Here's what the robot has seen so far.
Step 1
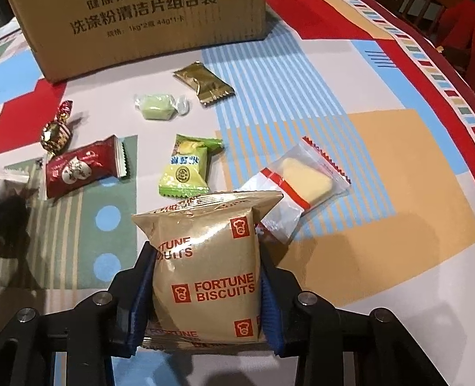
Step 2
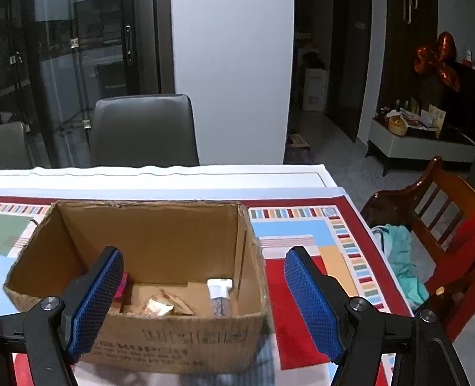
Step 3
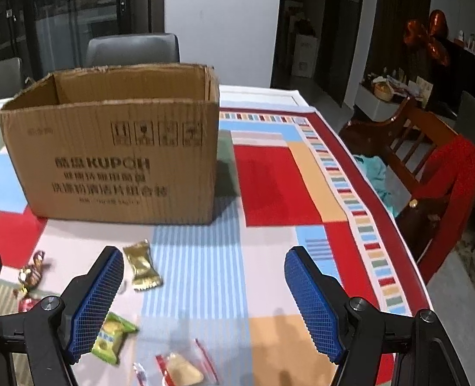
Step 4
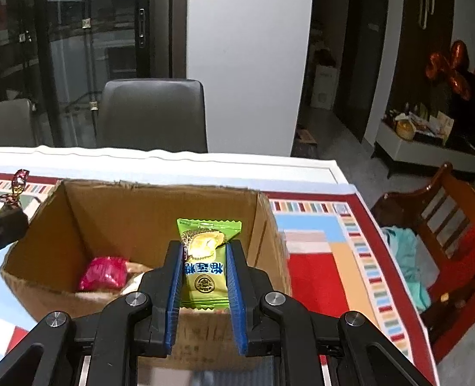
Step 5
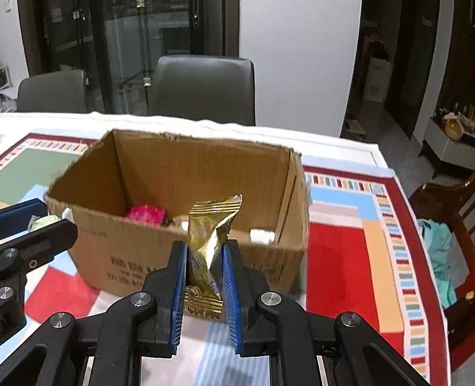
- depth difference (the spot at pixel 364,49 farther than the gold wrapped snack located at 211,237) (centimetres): 267.8
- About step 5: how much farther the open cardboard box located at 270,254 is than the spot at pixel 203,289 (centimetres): 6.8
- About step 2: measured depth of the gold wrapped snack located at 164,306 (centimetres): 29.0
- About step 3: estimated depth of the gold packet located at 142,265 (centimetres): 24.7
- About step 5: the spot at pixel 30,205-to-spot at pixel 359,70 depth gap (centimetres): 275.6
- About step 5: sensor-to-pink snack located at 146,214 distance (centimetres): 34.1
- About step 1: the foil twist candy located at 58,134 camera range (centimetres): 16.3
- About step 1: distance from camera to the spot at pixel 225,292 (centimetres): 8.5
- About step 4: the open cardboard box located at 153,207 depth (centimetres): 28.3
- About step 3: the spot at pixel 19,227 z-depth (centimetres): 25.8
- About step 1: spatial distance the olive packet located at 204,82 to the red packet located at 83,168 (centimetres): 11.1
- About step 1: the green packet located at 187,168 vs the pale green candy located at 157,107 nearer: green packet
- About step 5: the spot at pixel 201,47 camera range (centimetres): 129.3
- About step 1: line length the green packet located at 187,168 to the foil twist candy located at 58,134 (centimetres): 10.9
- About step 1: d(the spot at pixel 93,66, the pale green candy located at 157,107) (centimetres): 10.7
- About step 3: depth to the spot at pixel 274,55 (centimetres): 130.8
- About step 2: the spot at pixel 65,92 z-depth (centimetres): 127.2
